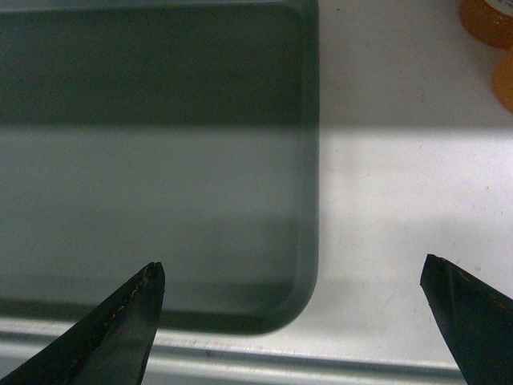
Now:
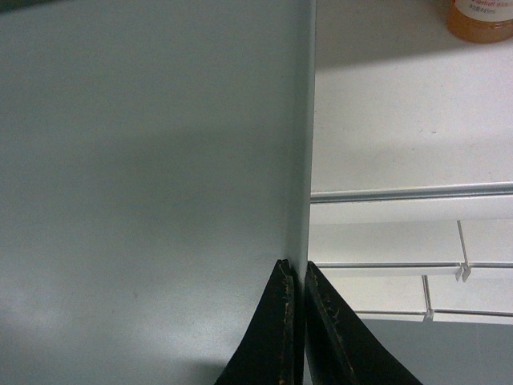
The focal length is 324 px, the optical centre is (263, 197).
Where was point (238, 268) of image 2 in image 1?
out of view
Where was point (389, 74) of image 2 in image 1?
[412, 163]
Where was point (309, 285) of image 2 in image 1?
on the gripper
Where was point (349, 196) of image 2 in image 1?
out of view
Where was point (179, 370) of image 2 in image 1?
out of view
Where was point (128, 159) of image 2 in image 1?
out of view
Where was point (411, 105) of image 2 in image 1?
[446, 226]
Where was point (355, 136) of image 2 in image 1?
[355, 273]
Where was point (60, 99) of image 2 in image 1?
out of view
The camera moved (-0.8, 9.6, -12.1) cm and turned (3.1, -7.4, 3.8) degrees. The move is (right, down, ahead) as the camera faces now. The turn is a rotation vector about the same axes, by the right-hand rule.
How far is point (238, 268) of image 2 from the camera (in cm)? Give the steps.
Same point in image 1: out of view, so can't triangulate
Estimated depth ≈ 11.1 cm
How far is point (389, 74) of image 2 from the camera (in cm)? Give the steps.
Same point in image 1: (412, 163)
Lens distortion: small
Corrected for the turn = (412, 163) rotated by (-3.1, 7.4, -3.8) degrees = (463, 167)
Disparity in y = 167 − 74 = 93 px
Pixels from centre = 167 − 197 = -30 px
Depth = (focal length × move down − pixels from centre × move ahead) / disparity = (324 × 9.6 − (-30) × (-12.1)) / 93 = (3110.4 − 363) / 93 = 2747.4 / 93 = 29.5 cm
